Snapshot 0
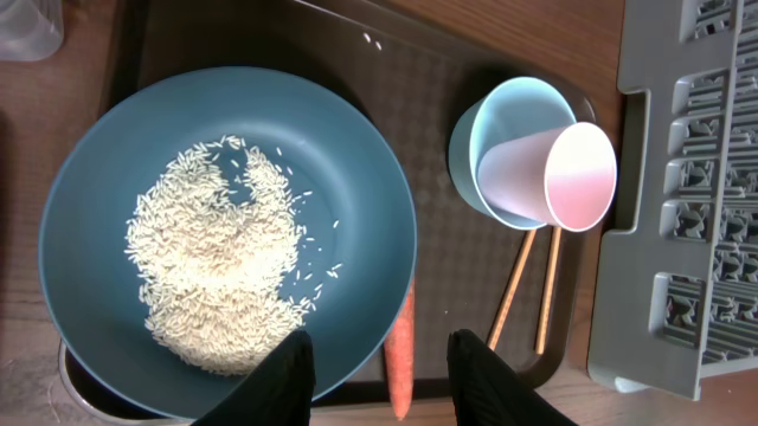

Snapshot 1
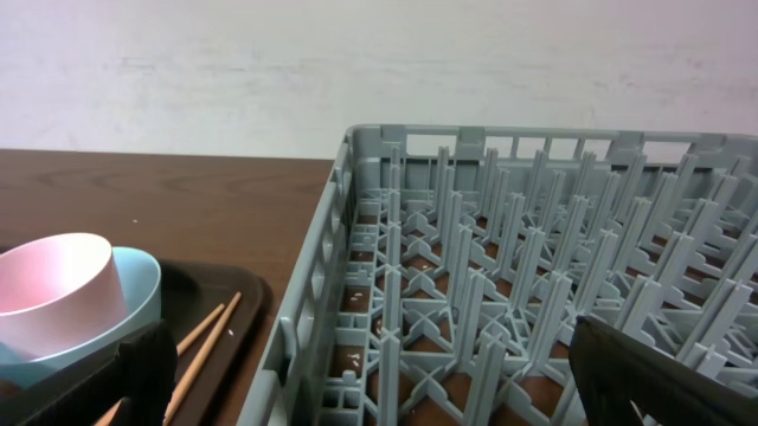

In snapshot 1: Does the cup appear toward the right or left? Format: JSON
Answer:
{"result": "left"}
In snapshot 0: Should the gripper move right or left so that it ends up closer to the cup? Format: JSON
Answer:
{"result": "right"}
